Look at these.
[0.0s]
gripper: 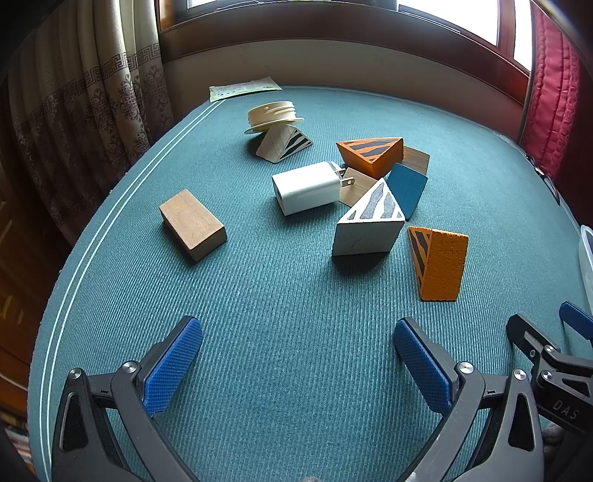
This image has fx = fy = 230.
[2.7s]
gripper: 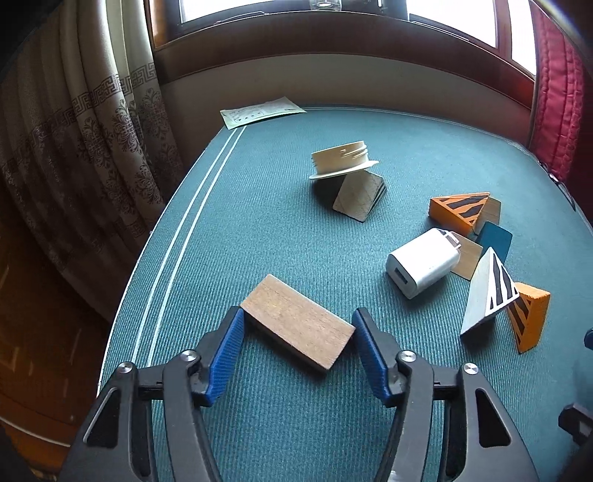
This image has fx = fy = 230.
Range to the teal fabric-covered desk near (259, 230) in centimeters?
17.7 cm

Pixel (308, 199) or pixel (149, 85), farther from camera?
pixel (149, 85)

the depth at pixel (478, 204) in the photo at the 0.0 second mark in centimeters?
17.7 cm

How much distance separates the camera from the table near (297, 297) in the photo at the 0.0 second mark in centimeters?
12.4 cm

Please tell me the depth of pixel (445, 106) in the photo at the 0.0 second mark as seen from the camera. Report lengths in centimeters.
41.0 cm

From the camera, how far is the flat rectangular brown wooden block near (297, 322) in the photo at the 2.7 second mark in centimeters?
11.3 cm

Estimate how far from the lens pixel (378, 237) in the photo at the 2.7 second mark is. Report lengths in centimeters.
16.6 cm

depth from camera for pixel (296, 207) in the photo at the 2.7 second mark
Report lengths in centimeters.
19.3 cm

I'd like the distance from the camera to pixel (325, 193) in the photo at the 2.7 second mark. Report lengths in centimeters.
20.3 cm

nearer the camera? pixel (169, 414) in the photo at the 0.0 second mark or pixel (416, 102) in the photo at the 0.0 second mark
pixel (169, 414) in the photo at the 0.0 second mark

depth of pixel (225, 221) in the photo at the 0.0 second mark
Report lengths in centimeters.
15.8 cm

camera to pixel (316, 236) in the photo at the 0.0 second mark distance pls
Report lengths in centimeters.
15.0 cm

